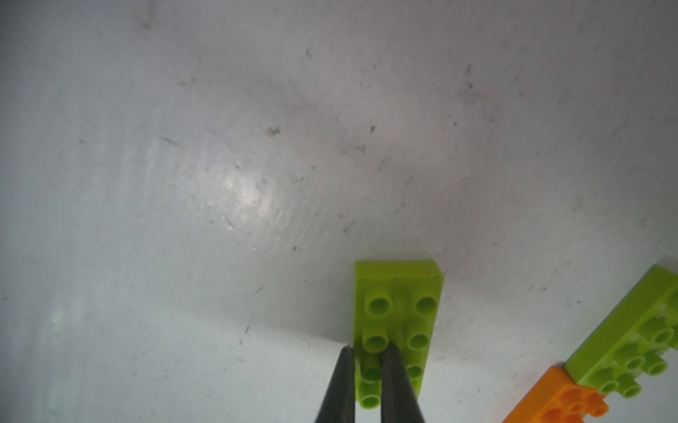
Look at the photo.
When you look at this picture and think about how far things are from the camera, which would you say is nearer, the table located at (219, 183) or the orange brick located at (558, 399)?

The table.

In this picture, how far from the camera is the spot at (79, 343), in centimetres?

8.6 centimetres.

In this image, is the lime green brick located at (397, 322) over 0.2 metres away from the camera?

No.

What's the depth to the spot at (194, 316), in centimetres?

8.8 centimetres.

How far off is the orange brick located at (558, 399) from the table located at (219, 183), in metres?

0.191 metres.

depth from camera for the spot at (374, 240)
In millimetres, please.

84 millimetres.

